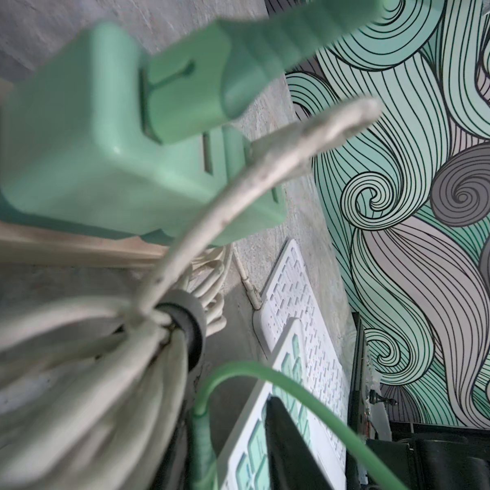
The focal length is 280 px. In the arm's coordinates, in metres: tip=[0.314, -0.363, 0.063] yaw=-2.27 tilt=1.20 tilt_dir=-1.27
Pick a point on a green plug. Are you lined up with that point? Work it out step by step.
Green plug: at (206, 79)
Spot straight below the gripper: (229, 405)
Offset right in the image ~ -0.066 m
Offset up in the image ~ 0.046 m
Image right, in the arm's axes = (cos(yaw), sin(yaw)) = (cos(-2.27), sin(-2.27)) = (-0.644, -0.765)
Image up, in the arm's axes = (-sin(yaw), cos(yaw)) = (0.765, -0.644)
Move = offset right * image right + offset up * image up = -0.066 * (-0.644, -0.765) + 0.046 * (0.765, -0.644) = (0.078, 0.021) m
Target = tip + move = (0.314, -0.363) + (0.078, 0.021) = (0.392, -0.342) m
Distance to move = sqrt(0.078**2 + 0.021**2) = 0.081 m
Lined up (within 0.02 m)? 0.081 >= 0.02, so no
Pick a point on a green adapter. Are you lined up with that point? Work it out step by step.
Green adapter: at (110, 152)
Spot straight below the gripper: (229, 405)
Offset right in the image ~ -0.070 m
Offset up in the image ~ 0.038 m
Image right, in the arm's axes = (cos(yaw), sin(yaw)) = (cos(-2.27), sin(-2.27)) = (-0.644, -0.765)
Image up, in the arm's axes = (-sin(yaw), cos(yaw)) = (0.765, -0.644)
Move = offset right * image right + offset up * image up = -0.070 * (-0.644, -0.765) + 0.038 * (0.765, -0.644) = (0.074, 0.029) m
Target = tip + move = (0.314, -0.363) + (0.074, 0.029) = (0.388, -0.334) m
Distance to move = sqrt(0.074**2 + 0.029**2) = 0.079 m
Lined up (within 0.02 m)? 0.079 >= 0.02, so no
